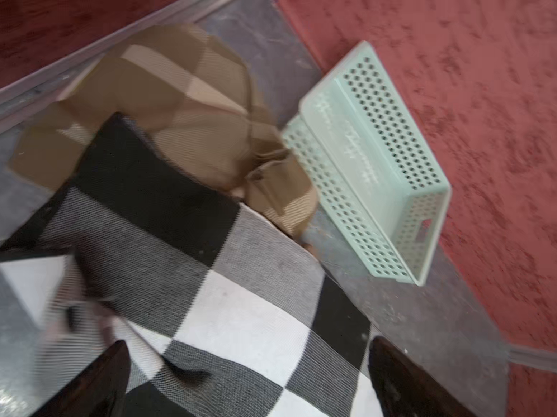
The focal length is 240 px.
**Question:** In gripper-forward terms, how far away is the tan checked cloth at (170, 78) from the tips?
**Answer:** 30.6 cm

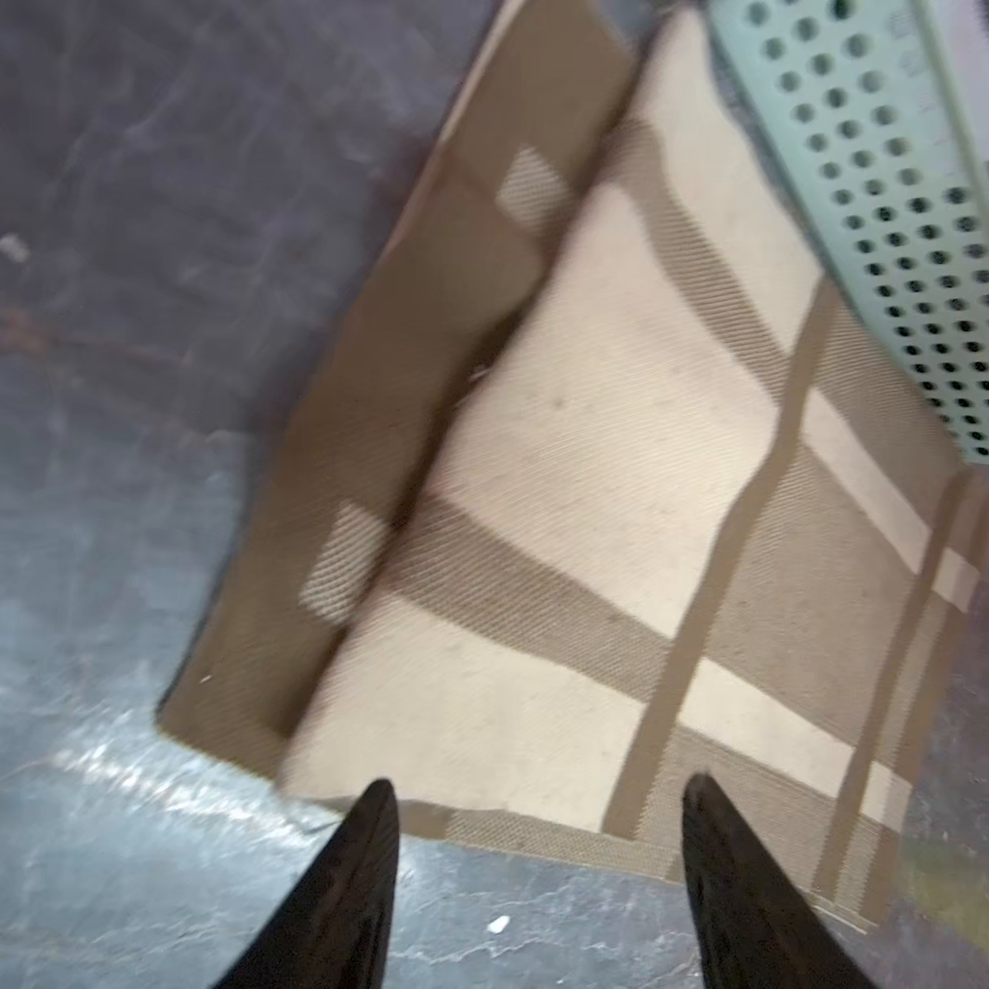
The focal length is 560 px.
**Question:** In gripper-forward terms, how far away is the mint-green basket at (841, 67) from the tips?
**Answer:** 21.7 cm

